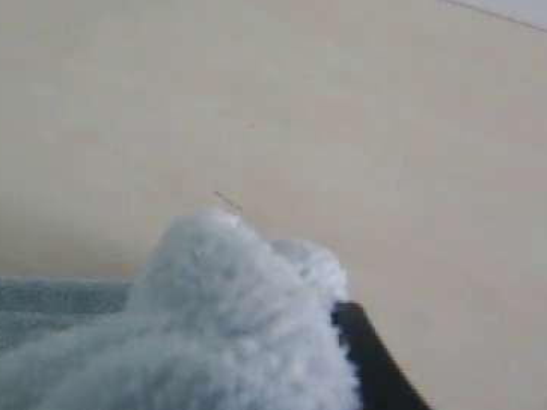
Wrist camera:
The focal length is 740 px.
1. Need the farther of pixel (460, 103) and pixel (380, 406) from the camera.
pixel (460, 103)
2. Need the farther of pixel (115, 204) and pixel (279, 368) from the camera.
pixel (115, 204)
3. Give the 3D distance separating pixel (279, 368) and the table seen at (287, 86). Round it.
18 inches
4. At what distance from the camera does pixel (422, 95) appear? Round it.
21 inches
